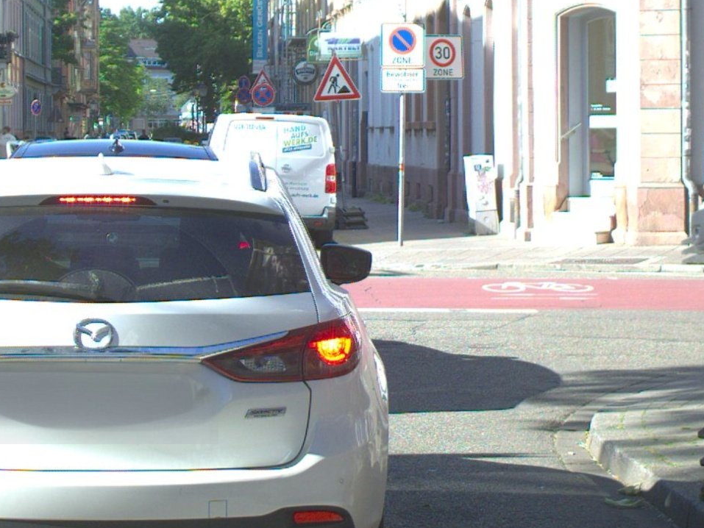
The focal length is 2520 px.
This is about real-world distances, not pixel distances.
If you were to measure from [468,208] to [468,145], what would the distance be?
3185 mm

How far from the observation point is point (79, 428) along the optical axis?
7.29m

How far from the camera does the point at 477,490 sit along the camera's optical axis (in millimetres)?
11108

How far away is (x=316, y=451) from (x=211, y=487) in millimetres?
344

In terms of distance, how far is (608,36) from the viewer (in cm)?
3286

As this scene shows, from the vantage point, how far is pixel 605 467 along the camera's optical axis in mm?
11984

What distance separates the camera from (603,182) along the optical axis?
33.0m

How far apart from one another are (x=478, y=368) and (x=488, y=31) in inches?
988

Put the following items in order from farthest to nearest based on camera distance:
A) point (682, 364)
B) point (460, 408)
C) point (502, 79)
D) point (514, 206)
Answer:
point (502, 79) → point (514, 206) → point (682, 364) → point (460, 408)

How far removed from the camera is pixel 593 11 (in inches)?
1282

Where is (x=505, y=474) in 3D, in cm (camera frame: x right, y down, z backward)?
(71, 96, -1168)

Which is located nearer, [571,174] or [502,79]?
[571,174]

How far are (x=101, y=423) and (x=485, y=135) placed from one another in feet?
112

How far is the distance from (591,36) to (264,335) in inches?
1022

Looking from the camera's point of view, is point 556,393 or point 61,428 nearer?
point 61,428

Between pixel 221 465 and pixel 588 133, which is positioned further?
pixel 588 133

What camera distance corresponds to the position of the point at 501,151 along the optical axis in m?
39.1

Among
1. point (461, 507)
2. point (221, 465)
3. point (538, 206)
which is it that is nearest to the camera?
point (221, 465)

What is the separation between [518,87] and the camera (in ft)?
121

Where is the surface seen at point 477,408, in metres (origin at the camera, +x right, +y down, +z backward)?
(0.69, 0.80, -14.09)

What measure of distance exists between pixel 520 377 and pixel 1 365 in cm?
882

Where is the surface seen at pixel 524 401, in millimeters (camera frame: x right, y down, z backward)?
(985, 776, -14481)

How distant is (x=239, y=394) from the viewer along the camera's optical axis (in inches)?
285
